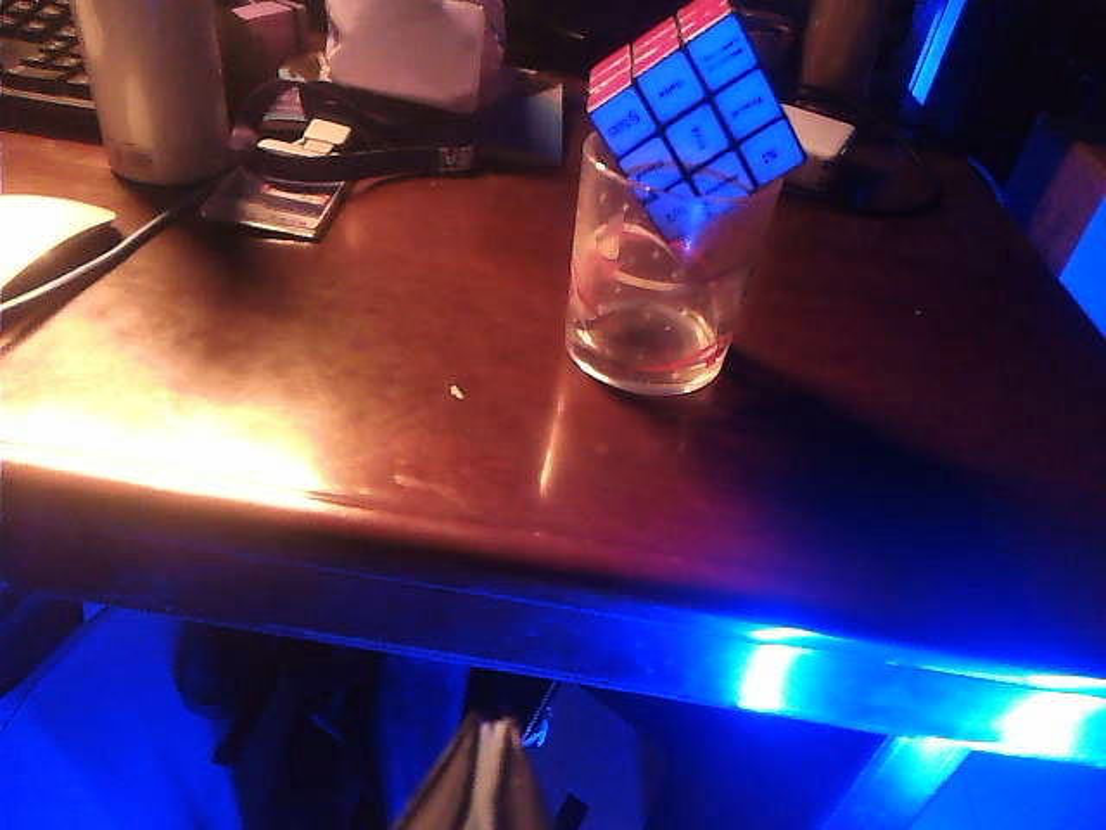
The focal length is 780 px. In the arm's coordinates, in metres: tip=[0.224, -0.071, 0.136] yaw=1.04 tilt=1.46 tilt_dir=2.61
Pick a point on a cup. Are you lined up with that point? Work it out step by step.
Cup: pixel (662, 258)
Going straight down, the gripper lands: below the image
Offset right in the image ≈ 0.045 m
Offset up in the image ≈ 0.225 m
Image right, in the arm's axes = (cos(yaw), sin(yaw)) = (cos(1.04), sin(1.04)) = (0.506, 0.862)
Image up, in the arm's axes = (-sin(yaw), cos(yaw)) = (-0.862, 0.506)
Move = offset right × image right + offset up × image up = 0.045 × (0.506, 0.862) + 0.225 × (-0.862, 0.506) = (-0.171, 0.153) m
New position = tip + move = (0.224, -0.071) + (-0.171, 0.153) = (0.053, 0.082) m
Distance to move = √((-0.171)² + 0.153²) = 0.229 m
Lined up (within 0.02 m)? 0.229 ≥ 0.02, so no
